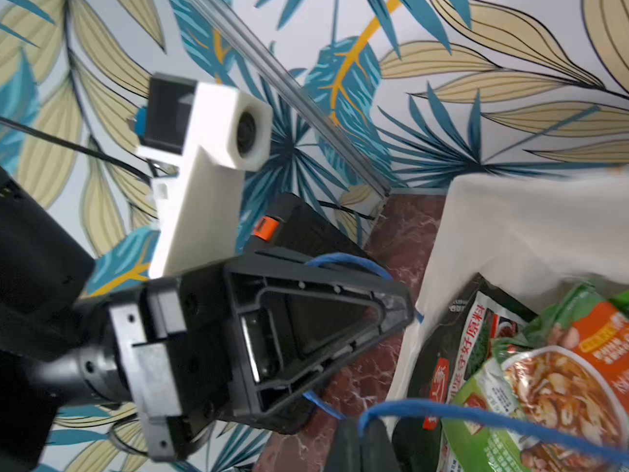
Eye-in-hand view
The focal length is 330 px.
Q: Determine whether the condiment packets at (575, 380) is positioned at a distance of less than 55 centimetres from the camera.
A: Yes
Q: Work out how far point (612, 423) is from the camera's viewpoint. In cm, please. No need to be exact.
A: Estimated at 21 centimetres.
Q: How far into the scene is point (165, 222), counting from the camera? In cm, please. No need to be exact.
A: Estimated at 16 centimetres.
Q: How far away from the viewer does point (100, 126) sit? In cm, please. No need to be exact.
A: The depth is 58 centimetres.
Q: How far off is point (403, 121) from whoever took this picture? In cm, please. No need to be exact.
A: Point (403, 121) sits about 62 centimetres away.
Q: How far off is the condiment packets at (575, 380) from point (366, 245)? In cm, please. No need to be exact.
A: My estimate is 59 centimetres.
